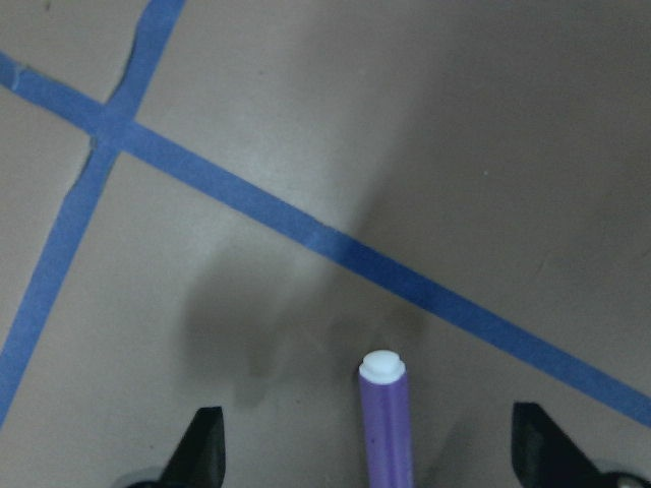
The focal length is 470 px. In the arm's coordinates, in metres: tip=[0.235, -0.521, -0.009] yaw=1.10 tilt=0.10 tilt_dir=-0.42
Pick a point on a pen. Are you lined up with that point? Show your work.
Pen: at (387, 421)
Where the gripper would land: (364, 414)
Error right in the picture ≈ 0.008 m
Error up in the picture ≈ 0.001 m
Picture right, in the arm's axes = (cos(yaw), sin(yaw)) = (cos(1.10), sin(1.10)) = (0.454, 0.891)
Picture up, in the arm's axes = (-sin(yaw), cos(yaw)) = (-0.891, 0.454)
Move = error right · picture right + error up · picture up = 0.008 · (0.454, 0.891) + 0.001 · (-0.891, 0.454) = (0.003, 0.008) m
Goal = tip + move = (0.235, -0.521) + (0.003, 0.008) = (0.238, -0.513) m
Length of the move = √(0.003² + 0.008²) = 0.009 m
Lined up (within 0.02 m)? 0.009 < 0.02, so yes
